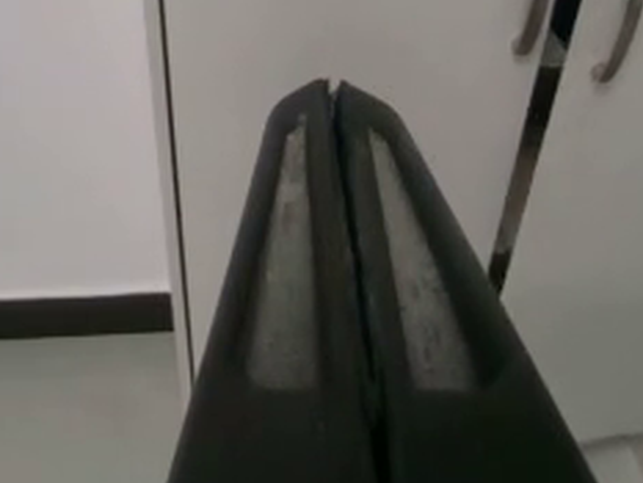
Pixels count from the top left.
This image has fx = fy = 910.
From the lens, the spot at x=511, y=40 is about 62 cm away.
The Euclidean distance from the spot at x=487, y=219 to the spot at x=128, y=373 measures 62 cm.
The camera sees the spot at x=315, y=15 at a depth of 57 cm.
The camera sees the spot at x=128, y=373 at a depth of 119 cm.
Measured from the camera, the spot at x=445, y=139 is 67 cm away.
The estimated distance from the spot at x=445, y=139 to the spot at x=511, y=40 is 9 cm.
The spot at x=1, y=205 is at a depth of 105 cm.
